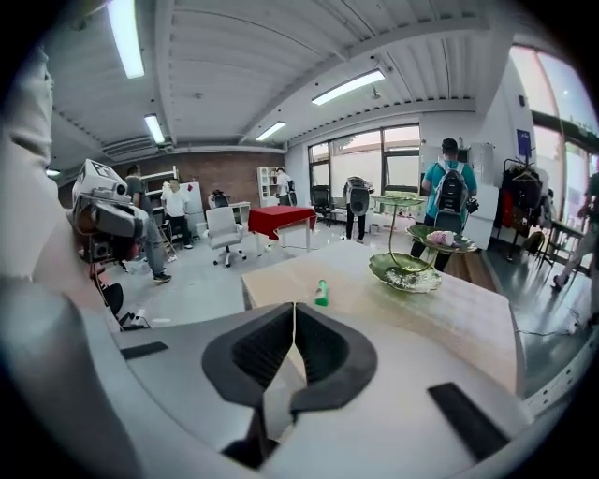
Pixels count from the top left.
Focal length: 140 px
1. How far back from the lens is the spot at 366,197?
Roughly 205.9 centimeters from the viewpoint.
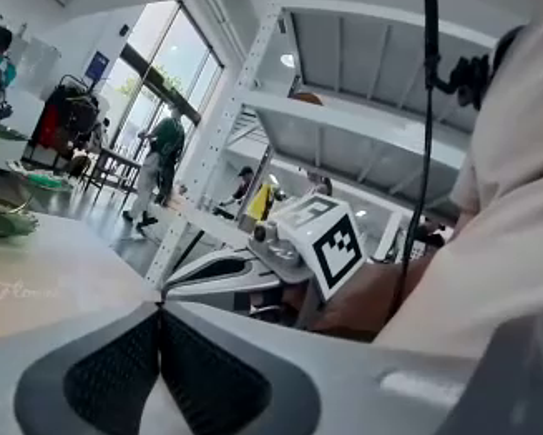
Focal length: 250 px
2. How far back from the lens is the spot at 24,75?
Roughly 160.4 centimeters from the viewpoint.
